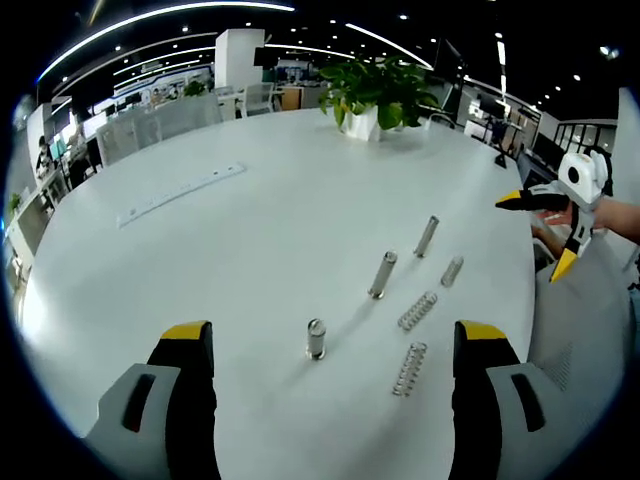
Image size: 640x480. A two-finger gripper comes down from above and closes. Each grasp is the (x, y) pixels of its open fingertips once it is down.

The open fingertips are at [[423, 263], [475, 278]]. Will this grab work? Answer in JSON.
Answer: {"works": false, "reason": "slips"}

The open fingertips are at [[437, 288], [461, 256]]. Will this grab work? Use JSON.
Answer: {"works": true}

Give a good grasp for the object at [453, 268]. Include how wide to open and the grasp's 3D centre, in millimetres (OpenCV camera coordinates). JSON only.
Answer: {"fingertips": [[436, 290], [466, 260]], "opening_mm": 86, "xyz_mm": [160, 51, 232]}

